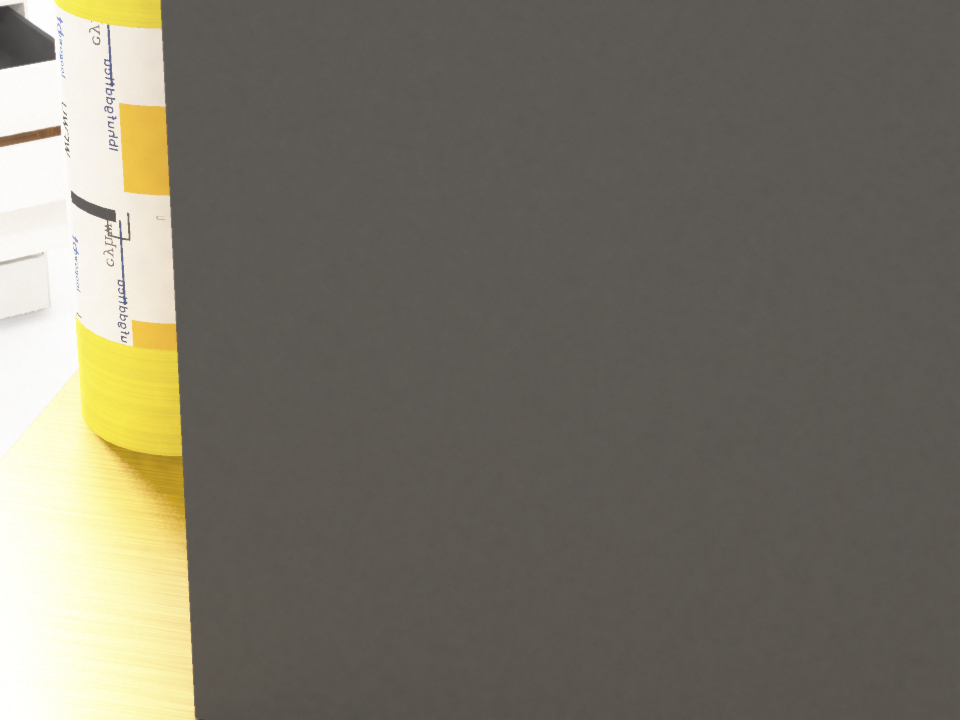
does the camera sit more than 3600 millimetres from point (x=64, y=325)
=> no
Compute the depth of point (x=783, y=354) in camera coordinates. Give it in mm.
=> about 507 millimetres
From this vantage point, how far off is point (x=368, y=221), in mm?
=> about 515 millimetres
